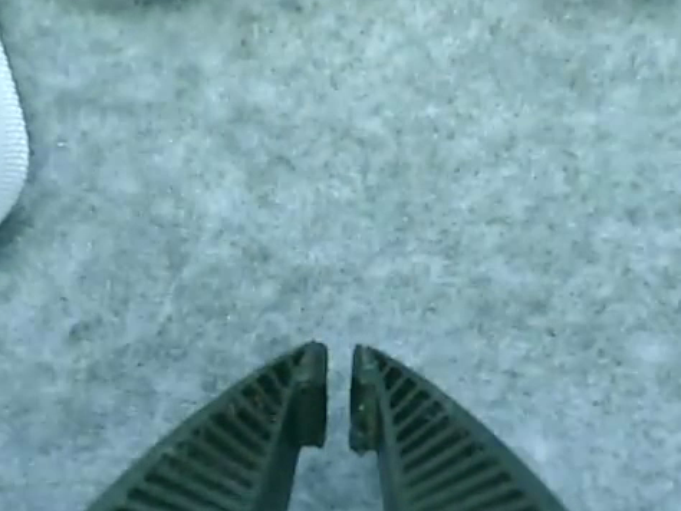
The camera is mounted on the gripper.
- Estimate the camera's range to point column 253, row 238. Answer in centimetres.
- 14.1 centimetres
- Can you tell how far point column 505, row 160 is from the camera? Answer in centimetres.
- 14.0 centimetres
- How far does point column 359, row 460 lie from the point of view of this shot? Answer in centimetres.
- 13.2 centimetres
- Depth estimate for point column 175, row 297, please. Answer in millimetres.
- 140 millimetres
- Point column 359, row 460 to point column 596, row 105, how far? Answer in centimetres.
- 9.2 centimetres
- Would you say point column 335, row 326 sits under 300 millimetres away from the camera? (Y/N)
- Y
